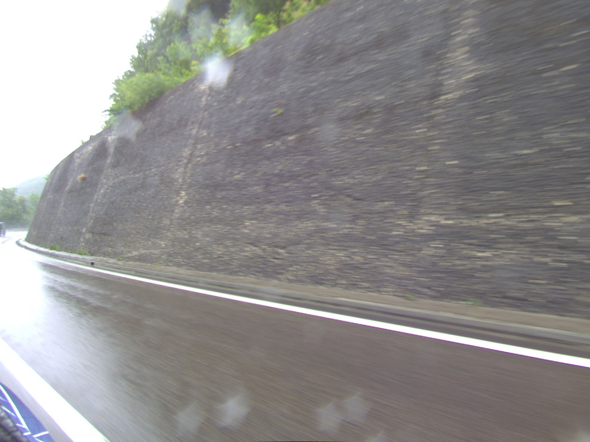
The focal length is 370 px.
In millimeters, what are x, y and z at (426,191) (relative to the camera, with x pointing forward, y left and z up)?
(7098, -2558, 551)

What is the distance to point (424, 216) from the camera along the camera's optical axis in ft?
23.0

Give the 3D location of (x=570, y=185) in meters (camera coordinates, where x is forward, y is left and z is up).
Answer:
(5.55, -4.22, 0.54)

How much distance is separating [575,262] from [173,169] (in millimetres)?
13518

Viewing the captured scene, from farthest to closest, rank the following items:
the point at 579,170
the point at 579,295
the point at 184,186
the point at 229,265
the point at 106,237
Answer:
the point at 106,237 → the point at 184,186 → the point at 229,265 → the point at 579,170 → the point at 579,295

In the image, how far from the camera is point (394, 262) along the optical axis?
283 inches

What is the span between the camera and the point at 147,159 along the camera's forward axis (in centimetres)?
1731

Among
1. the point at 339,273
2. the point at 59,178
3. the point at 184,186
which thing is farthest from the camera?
the point at 59,178

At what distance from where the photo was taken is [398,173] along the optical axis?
7594 millimetres

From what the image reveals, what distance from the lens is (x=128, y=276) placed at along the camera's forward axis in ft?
39.3

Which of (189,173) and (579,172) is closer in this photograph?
(579,172)

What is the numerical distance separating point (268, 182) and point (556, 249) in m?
7.01

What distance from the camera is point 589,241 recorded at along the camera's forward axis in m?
5.26

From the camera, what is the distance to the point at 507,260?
5.83 meters

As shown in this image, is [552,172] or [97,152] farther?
[97,152]

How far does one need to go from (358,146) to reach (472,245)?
349 cm

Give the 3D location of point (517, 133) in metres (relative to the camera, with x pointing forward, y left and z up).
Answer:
(6.29, -3.85, 1.47)

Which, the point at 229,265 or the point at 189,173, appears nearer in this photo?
the point at 229,265

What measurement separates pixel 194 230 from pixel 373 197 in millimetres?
6826

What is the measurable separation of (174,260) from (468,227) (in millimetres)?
9647

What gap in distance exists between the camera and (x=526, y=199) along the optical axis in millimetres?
5925

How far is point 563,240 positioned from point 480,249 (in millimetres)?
1178

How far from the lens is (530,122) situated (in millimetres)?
6178
